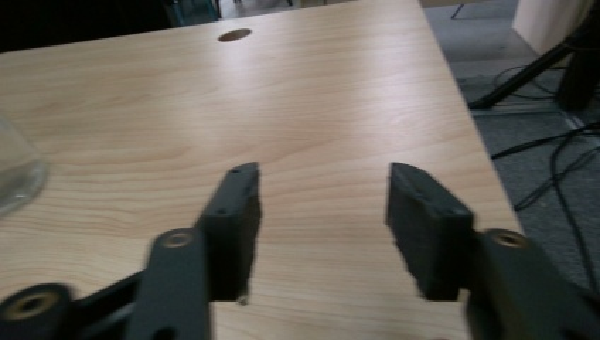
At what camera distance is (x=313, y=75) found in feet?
0.969

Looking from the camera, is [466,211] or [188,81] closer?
[466,211]

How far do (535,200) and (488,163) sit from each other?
0.873m

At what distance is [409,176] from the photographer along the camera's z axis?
88mm

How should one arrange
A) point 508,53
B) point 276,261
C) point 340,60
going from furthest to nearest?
point 508,53, point 340,60, point 276,261

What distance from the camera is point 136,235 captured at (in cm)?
17.9

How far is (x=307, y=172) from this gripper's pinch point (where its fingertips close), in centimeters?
8.2

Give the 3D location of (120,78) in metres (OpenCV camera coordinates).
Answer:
(-0.225, -0.115, 0.385)

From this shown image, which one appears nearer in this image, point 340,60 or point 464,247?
point 464,247

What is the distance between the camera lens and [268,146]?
0.222m

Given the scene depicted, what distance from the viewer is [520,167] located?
0.941 m

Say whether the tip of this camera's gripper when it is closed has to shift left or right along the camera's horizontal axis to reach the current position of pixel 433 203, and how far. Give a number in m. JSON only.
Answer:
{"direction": "right", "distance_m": 0.023}

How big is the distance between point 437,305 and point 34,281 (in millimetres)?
205

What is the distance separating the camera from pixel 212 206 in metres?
0.076

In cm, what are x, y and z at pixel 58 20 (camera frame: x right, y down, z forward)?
(-94.9, -58.8, 120.5)

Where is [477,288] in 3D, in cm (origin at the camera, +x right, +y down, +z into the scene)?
(4.0, 2.6, 6.8)

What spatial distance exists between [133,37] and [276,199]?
1.665ft

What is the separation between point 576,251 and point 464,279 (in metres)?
0.906

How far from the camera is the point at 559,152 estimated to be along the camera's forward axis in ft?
3.140

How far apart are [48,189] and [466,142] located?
11.67 inches

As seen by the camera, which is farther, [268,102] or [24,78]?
[24,78]

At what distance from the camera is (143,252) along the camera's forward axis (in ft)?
0.554

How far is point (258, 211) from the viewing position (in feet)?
0.298

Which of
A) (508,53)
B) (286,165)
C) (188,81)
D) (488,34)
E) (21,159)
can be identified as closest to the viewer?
(286,165)

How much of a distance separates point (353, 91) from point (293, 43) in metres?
0.150

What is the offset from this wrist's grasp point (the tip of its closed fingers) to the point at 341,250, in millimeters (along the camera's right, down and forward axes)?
(12, 32, 37)

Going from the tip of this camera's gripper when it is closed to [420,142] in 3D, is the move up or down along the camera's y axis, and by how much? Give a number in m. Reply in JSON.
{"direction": "up", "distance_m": 0.024}
